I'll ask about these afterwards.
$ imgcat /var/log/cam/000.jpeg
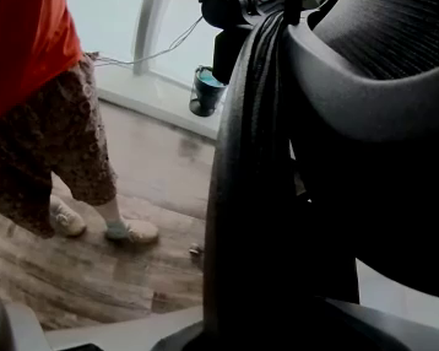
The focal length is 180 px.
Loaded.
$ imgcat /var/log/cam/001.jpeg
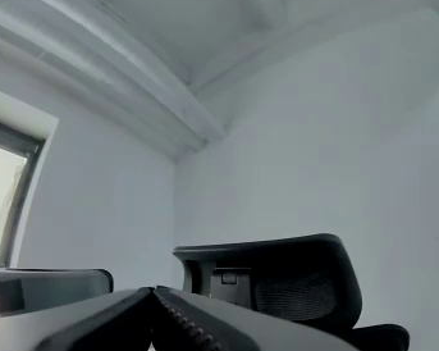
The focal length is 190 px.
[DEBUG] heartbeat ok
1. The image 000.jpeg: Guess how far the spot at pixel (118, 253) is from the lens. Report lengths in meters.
0.876 metres
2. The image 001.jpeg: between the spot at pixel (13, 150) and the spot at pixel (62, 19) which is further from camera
The spot at pixel (13, 150)
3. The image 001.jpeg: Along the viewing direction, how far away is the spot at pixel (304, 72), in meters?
1.626 metres
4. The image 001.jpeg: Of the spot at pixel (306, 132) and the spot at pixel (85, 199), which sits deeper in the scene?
The spot at pixel (306, 132)
